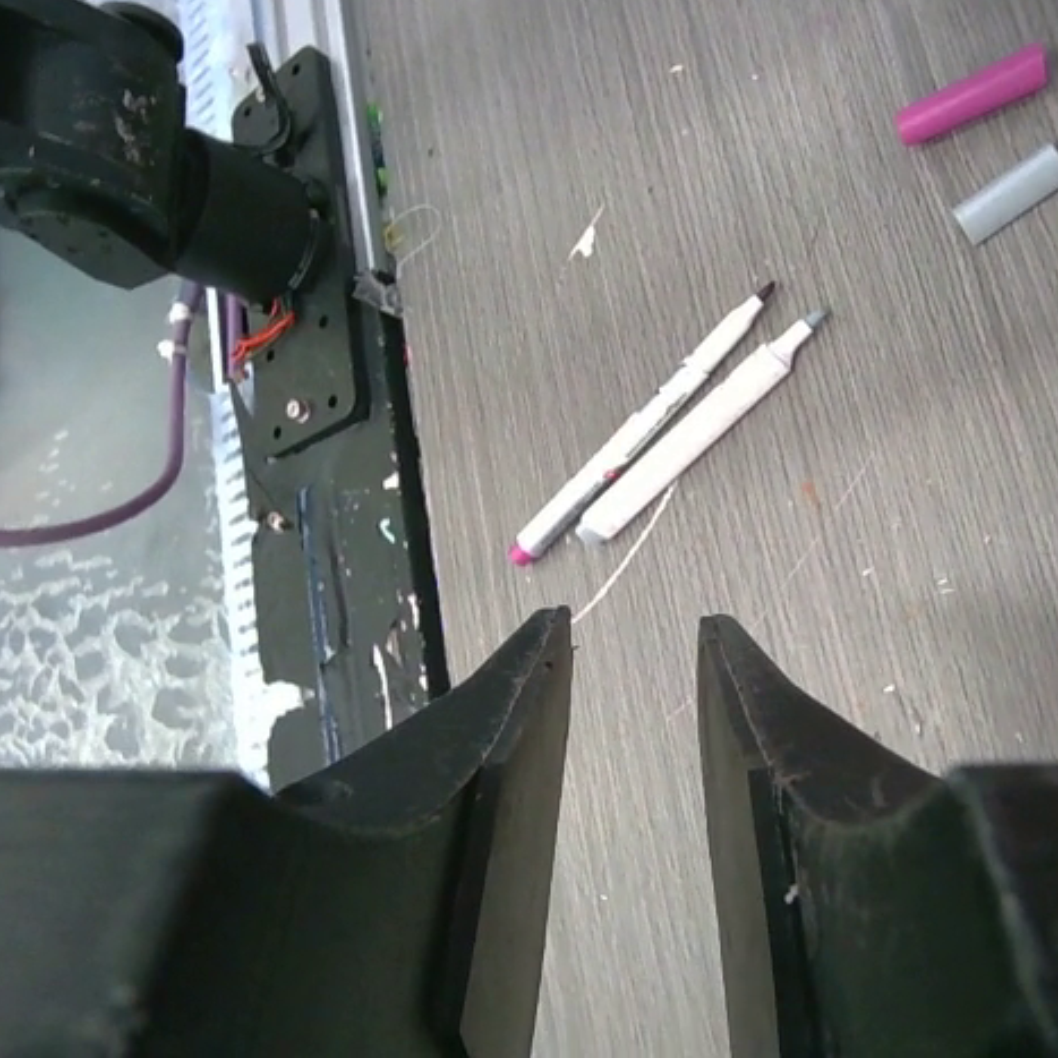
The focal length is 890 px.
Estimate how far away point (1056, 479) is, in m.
0.239
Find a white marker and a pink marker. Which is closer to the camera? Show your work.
White marker: pixel (764, 368), depth ≈ 28.2 cm
Pink marker: pixel (1022, 73), depth ≈ 24.2 cm
Depths: 24.2 < 28.2
Closer to the camera: pink marker
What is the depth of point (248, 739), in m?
0.412
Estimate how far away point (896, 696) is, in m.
0.256
